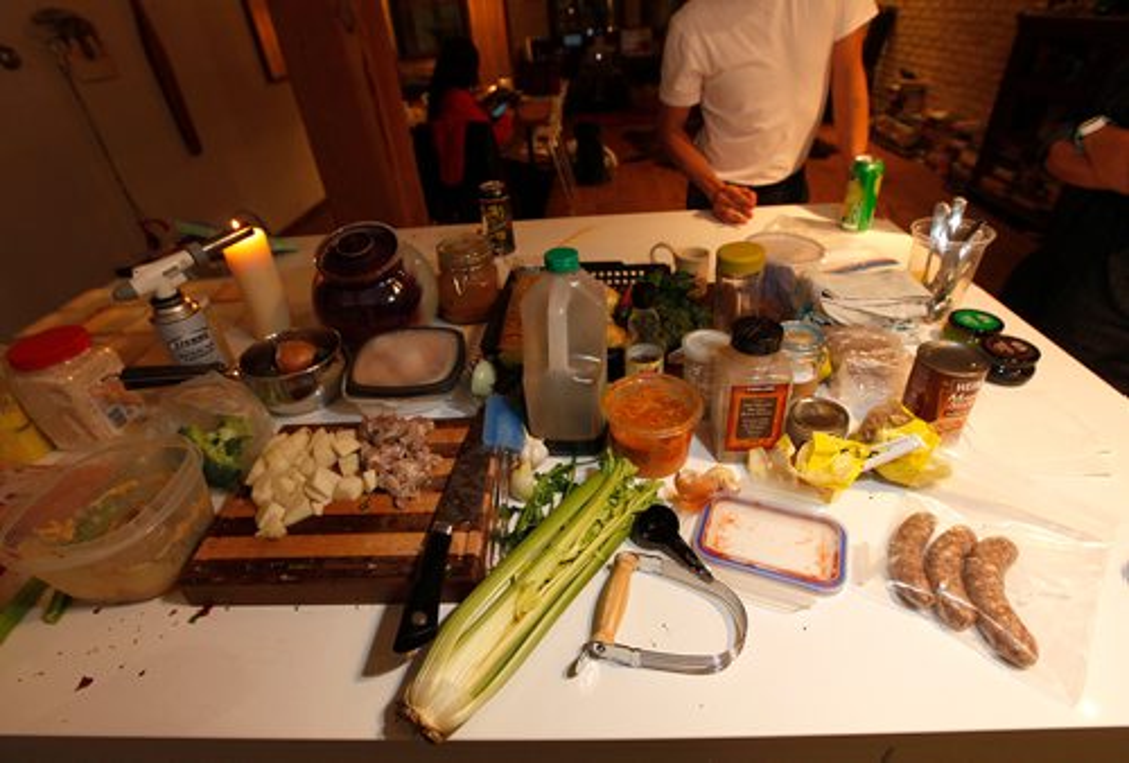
<question>Depth check: which is nearer the camera, the clear plastic container with lid at (565, 355) or the spot at (459, 542)?
[A] the clear plastic container with lid at (565, 355) [B] the spot at (459, 542)</question>
<answer>[B]</answer>
<question>please estimate depth for the plastic bag at (1026, 579)
[A] 61.8 cm [B] 6.6 cm [C] 13.8 cm [D] 29.2 cm</question>
<answer>[A]</answer>
<question>Now determine: the small glass bottle at (750, 389) or the spot at (947, 628), which is farther from the camera?
[A] the spot at (947, 628) [B] the small glass bottle at (750, 389)</question>
<answer>[B]</answer>
